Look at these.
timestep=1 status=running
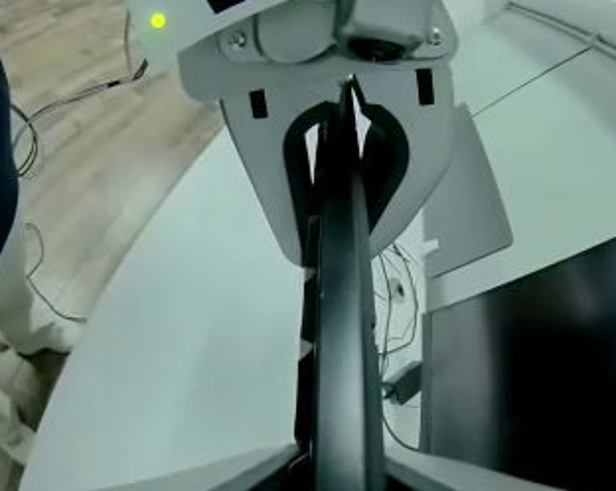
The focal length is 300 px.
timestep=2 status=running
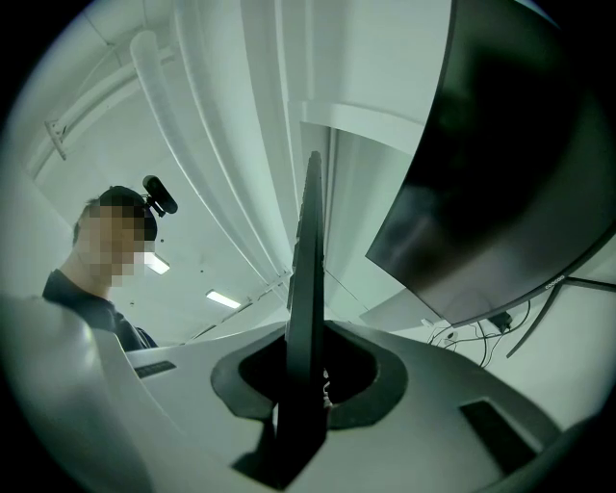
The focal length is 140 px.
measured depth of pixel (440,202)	214 mm.
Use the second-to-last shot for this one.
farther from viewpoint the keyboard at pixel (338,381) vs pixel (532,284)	Pixel (532,284).
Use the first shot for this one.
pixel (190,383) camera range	326 mm.
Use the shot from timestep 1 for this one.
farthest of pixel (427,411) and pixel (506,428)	Pixel (427,411).
